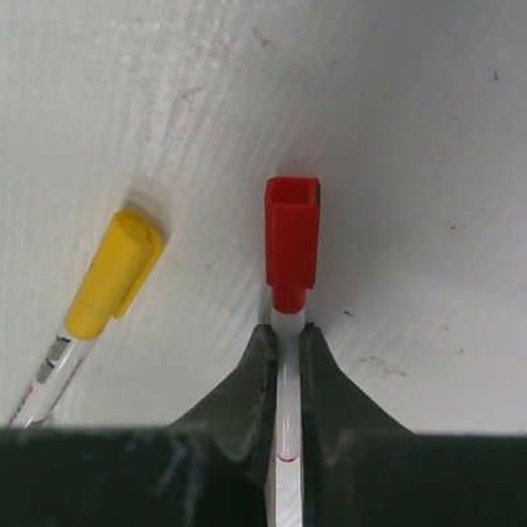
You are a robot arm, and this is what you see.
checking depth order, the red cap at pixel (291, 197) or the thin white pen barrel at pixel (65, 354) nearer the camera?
the red cap
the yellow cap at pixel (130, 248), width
0.013 m
